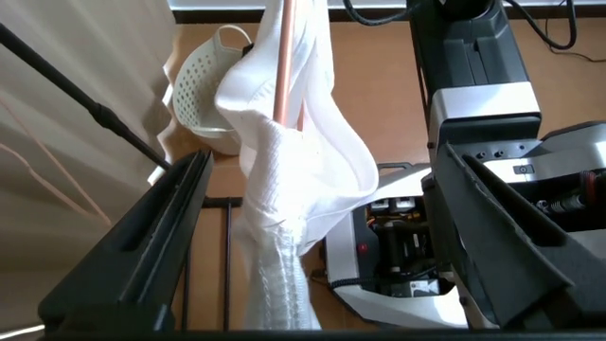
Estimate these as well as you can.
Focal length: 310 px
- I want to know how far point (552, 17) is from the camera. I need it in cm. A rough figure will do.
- 163 cm
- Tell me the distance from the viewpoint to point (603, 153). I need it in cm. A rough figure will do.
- 37 cm
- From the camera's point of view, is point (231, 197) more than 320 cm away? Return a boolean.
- False
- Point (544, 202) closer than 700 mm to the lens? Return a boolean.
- True
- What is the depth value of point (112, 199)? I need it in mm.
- 974 mm
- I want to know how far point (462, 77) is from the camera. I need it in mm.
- 461 mm
